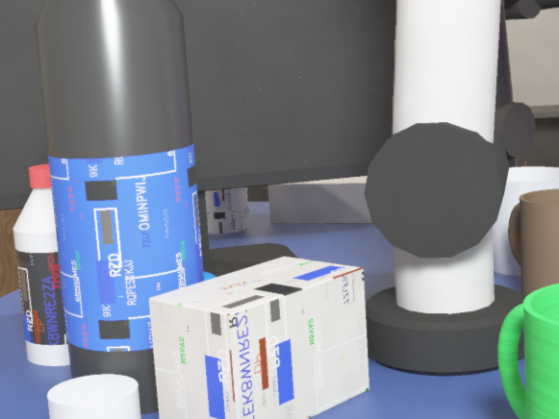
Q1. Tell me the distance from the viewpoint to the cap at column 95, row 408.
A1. 0.578 meters

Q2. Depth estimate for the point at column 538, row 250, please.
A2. 0.773 meters

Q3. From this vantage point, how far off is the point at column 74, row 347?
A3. 0.643 meters

